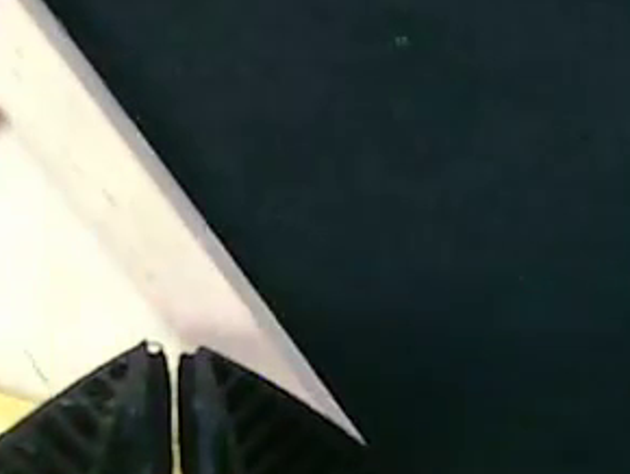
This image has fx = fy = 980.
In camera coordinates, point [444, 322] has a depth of 135 mm.
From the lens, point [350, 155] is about 126 mm away.
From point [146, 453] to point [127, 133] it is 40 mm.
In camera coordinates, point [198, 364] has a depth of 122 mm.
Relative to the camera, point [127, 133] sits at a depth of 123 mm.
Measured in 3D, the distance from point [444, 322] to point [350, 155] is 27 mm.
